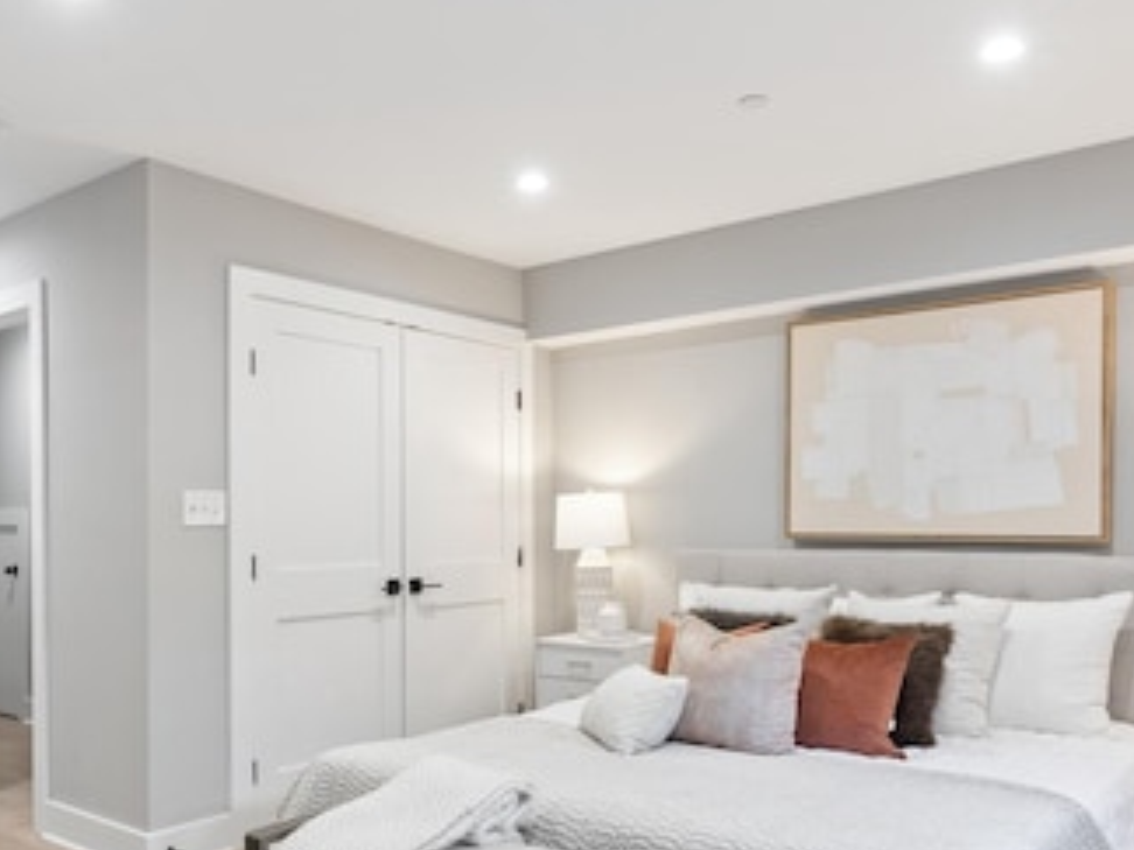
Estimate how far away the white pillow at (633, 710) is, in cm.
298.8
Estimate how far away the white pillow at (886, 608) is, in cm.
360.2
